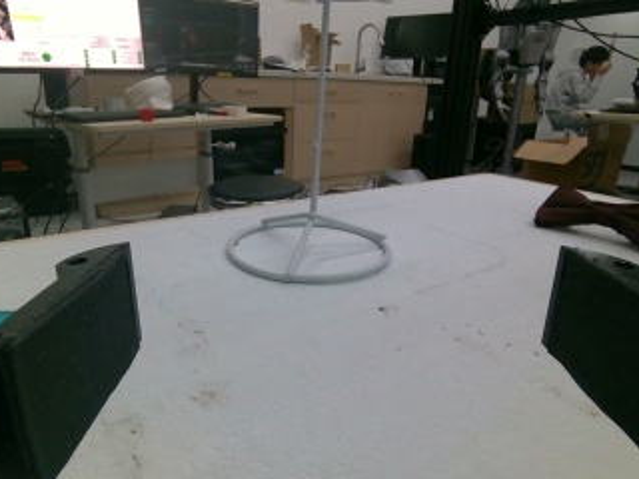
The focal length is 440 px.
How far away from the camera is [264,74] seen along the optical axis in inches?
103.39

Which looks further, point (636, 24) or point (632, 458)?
point (636, 24)

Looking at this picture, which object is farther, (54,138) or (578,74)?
(578,74)

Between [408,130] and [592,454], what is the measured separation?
11.472 feet

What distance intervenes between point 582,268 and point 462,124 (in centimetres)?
155.9

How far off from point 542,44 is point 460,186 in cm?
316.8

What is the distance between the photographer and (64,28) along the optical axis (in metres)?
1.414

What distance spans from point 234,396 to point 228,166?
2.537 m

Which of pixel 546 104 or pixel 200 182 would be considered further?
pixel 546 104

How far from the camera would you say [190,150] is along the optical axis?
1.996 metres

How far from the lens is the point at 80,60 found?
4.862ft

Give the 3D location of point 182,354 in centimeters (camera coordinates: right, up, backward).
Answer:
(-7.2, -6.0, -22.4)

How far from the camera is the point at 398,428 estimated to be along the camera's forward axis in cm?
18.4

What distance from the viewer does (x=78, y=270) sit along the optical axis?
77 millimetres

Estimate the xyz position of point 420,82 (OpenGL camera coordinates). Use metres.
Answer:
(0.780, 1.222, -3.412)

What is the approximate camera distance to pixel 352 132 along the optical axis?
3186 mm

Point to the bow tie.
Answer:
(618,220)

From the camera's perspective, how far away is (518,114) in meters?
3.360
